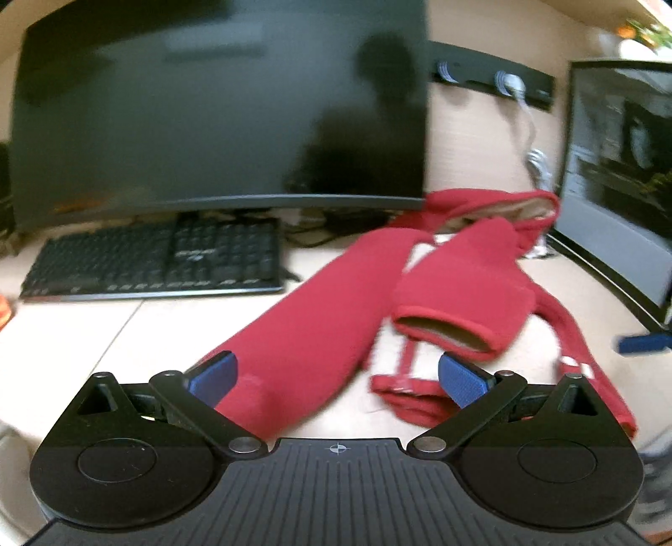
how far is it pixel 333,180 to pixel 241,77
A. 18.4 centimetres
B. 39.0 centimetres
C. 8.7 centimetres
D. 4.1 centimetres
A.
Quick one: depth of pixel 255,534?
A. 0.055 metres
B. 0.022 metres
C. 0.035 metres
C.
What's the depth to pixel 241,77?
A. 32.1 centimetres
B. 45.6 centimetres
A.
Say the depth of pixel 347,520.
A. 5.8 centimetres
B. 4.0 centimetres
B.
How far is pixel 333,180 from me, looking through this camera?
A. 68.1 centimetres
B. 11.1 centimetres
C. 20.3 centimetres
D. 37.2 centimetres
D.
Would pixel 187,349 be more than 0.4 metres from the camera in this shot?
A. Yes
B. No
B.
